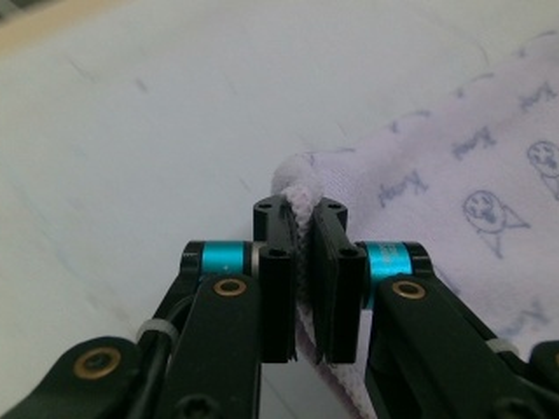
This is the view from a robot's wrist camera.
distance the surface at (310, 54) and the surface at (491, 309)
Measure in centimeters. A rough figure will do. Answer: 18 cm.
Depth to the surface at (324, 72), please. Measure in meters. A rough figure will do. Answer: 0.24 m.
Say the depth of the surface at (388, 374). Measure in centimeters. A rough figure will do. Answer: 7 cm.
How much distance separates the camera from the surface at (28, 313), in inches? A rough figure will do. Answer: 6 in.
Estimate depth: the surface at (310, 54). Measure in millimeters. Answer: 248 mm.
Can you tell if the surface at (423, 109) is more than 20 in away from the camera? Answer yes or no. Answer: No.
